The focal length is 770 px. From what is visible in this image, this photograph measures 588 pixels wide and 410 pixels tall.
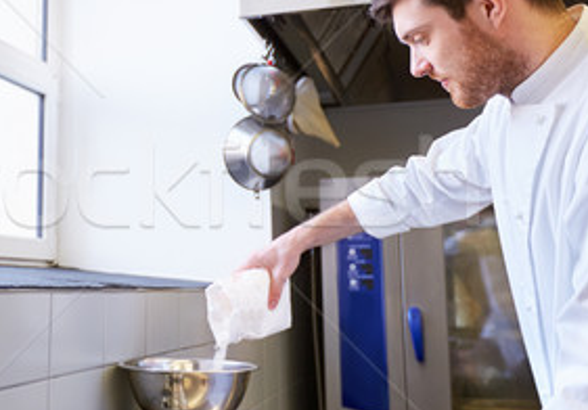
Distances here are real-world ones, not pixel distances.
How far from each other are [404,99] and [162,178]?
1.05 m

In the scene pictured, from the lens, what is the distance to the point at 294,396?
2438mm

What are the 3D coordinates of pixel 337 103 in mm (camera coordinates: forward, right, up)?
(2787, 150, 364)

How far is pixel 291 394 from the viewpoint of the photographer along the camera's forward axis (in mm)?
2417

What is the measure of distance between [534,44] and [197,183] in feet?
3.81

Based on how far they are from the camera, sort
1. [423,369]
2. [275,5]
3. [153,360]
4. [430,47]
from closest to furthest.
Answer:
[430,47] → [153,360] → [275,5] → [423,369]

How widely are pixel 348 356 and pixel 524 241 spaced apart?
1283 mm

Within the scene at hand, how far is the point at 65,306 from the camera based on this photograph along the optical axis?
1.10m

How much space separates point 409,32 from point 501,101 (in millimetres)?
201

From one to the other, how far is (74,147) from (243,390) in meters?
1.13

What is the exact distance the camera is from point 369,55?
2229mm

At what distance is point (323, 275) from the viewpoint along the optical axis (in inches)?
95.1

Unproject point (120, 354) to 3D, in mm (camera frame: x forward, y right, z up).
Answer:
(1277, -293, -252)

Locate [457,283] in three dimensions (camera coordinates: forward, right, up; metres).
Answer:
(2.26, 0.45, -0.22)

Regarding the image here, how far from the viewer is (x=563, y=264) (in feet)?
3.31

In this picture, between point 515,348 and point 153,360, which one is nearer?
point 153,360

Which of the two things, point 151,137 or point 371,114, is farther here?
point 371,114

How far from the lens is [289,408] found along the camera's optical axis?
238cm

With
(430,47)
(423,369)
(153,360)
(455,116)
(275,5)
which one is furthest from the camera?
(455,116)

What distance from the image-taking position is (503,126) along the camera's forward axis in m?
1.22

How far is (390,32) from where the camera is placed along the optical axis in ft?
6.62

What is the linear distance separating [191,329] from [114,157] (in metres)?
0.68

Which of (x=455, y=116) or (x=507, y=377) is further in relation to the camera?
(x=455, y=116)
